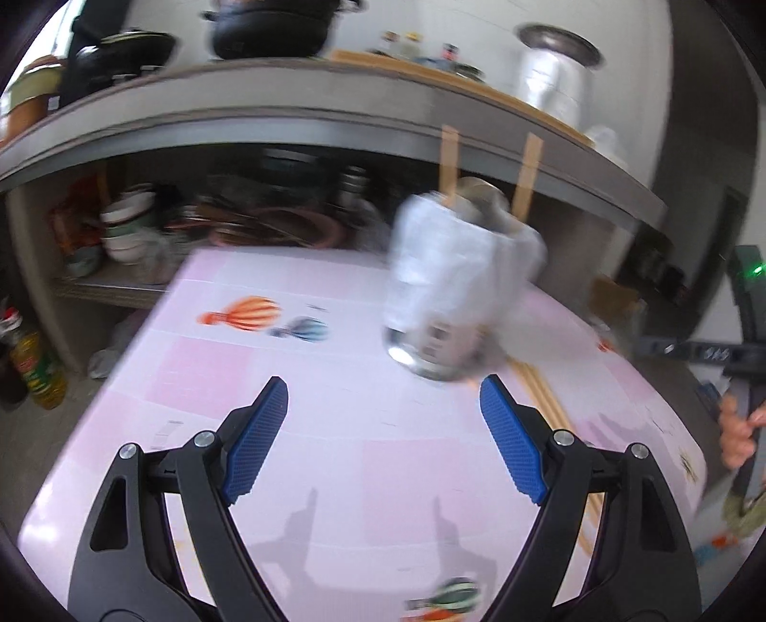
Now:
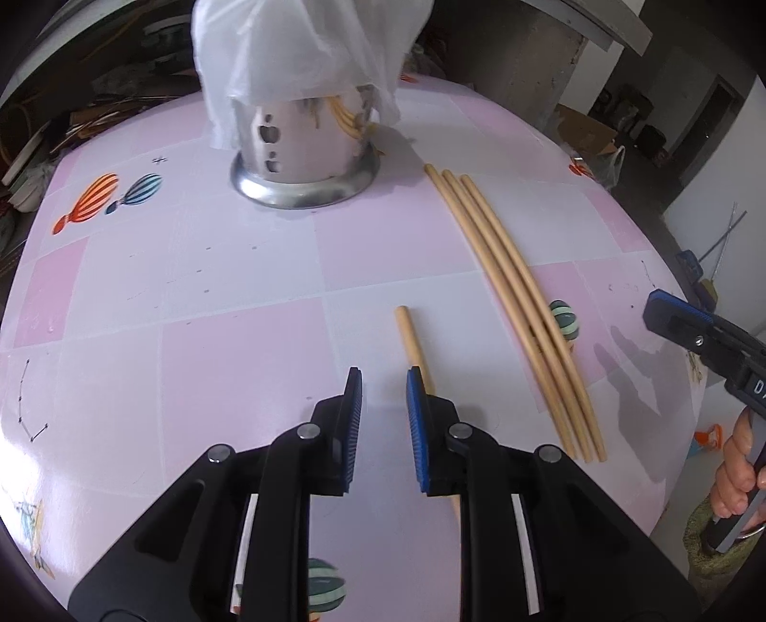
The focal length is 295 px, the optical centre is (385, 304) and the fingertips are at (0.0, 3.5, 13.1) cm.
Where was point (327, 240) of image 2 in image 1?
[457, 403]
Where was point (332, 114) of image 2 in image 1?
[477, 329]
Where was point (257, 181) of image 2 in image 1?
[410, 354]
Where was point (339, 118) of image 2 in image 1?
[478, 330]
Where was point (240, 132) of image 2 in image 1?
[417, 325]
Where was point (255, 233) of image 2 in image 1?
[413, 391]
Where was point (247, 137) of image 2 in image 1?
[419, 328]
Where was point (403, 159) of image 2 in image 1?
[493, 350]
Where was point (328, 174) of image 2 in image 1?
[458, 361]
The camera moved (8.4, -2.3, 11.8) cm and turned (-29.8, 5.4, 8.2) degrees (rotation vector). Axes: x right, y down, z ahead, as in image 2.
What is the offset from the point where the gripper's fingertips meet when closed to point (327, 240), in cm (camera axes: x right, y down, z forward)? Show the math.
Match in image 1: (457, 403)
Lens distortion: too large to triangulate
Depth by eye ≈ 17.5 cm
Right of the camera = (x − centre x) × depth / focal length = (327 − 385) × 17.5 / 295 = -3.4 cm
Down from the camera = (y − centre y) × depth / focal length = (240 − 304) × 17.5 / 295 = -3.8 cm
Offset = (right, down, depth) − fingertips = (-3.4, -3.8, 17.5) − (0.0, 3.5, 13.1) = (-3.4, -7.3, 4.4) cm
If I closed now, would that point be between the fingertips? no
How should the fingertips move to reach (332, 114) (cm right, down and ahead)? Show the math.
Match in image 1: (477, 329)
Lens distortion: too large to triangulate
Depth by eye ≈ 14.1 cm
Right of the camera ≈ -3.0 cm
Down from the camera ≈ -10.8 cm
Offset = (right, down, depth) − fingertips = (-3.0, -10.8, 14.1) − (0.0, 3.5, 13.1) = (-3.0, -14.3, 1.0) cm
If I closed now, would that point be between the fingertips? no
